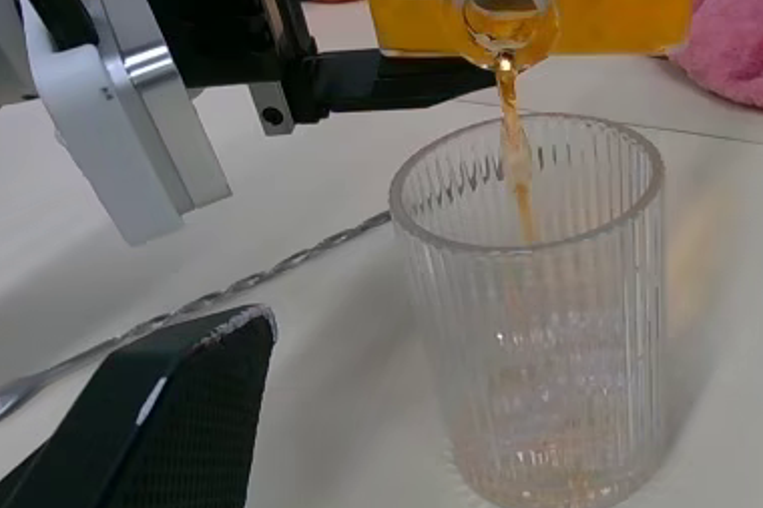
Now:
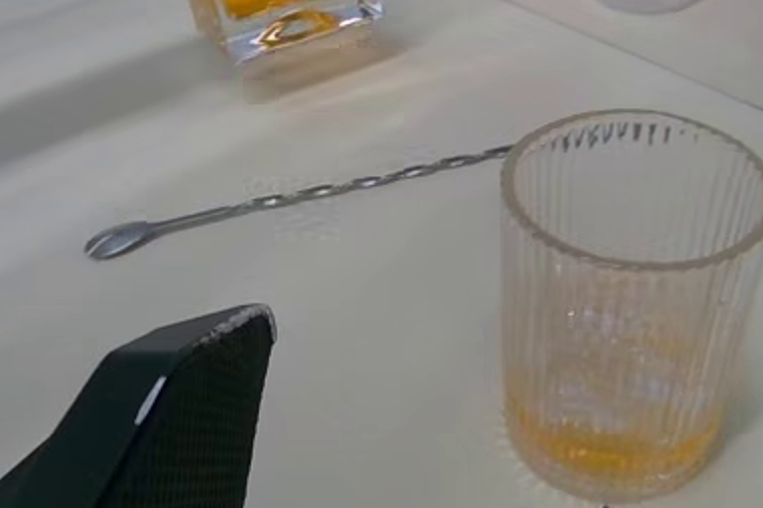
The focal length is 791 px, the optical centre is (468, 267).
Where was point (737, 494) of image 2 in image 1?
[706, 469]
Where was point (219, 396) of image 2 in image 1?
on the gripper
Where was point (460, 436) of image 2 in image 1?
[415, 496]
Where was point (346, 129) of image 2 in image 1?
[218, 236]
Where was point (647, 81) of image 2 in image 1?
hidden
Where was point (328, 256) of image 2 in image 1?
hidden
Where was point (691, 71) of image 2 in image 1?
[540, 105]
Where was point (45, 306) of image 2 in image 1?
out of view
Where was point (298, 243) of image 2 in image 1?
hidden
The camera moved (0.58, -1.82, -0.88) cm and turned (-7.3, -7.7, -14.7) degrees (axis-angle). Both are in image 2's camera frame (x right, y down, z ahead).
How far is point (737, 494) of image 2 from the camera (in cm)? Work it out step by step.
Same point in image 1: (706, 469)
Lens distortion: small
Corrected for the turn = (706, 469) rotated by (7.3, 7.7, 14.7) degrees = (769, 440)
Shift in y = 440 - 494 = -54 px
Pixels from centre = 440 - 267 = 173 px
Depth = (focal length · move down - pixels from centre · move ahead) / shift = (791 · (-1.82) - 173 · (-0.88)) / (-54) = (-1439.62 - (-152.24)) / (-54) = -1287.38 / (-54) = 23.8 cm
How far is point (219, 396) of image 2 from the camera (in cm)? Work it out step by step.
Same point in image 1: it moves with the camera, so can't triangulate
Depth ≈ 8.4 cm
